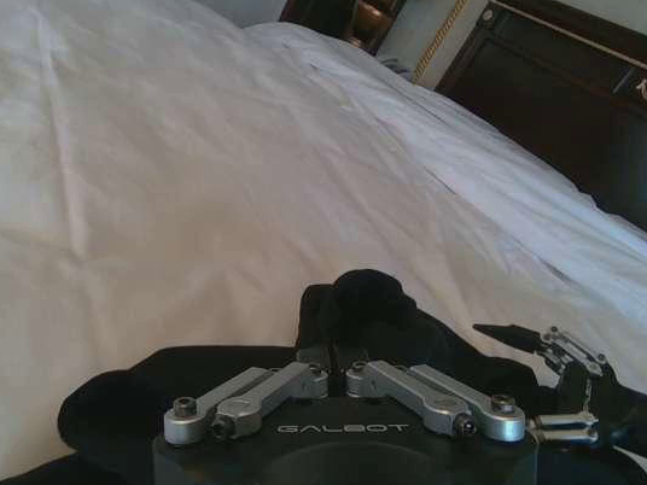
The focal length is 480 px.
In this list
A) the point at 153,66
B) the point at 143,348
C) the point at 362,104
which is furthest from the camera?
the point at 362,104

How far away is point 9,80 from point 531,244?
0.84m

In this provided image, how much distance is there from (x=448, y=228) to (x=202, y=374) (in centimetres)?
60.6

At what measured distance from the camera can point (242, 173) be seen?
510 mm

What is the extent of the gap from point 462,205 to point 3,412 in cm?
85.9

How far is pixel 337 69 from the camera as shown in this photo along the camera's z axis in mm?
1340

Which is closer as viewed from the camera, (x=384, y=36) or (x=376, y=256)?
(x=376, y=256)

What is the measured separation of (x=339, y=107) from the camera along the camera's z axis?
3.418 ft

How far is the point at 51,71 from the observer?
1.510 feet

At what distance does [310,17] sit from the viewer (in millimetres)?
3420

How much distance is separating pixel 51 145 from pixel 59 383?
22.0cm

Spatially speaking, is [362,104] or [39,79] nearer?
[39,79]

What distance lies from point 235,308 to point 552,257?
0.73 m

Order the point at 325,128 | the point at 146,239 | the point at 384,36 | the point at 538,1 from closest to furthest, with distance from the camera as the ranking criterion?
1. the point at 146,239
2. the point at 325,128
3. the point at 538,1
4. the point at 384,36

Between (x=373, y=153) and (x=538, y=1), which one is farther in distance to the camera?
(x=538, y=1)

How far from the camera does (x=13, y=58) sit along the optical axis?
1.477ft

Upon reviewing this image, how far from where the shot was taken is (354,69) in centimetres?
134.8

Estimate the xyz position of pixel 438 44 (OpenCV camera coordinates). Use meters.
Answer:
(0.569, -0.986, 2.390)

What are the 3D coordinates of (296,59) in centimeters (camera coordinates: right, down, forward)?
(-8.2, -54.2, 141.1)

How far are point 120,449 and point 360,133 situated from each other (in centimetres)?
82.3

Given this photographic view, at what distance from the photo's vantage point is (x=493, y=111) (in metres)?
2.10

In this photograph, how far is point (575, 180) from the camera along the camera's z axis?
1813mm

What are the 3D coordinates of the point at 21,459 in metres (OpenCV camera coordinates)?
(-0.116, 0.083, 0.175)
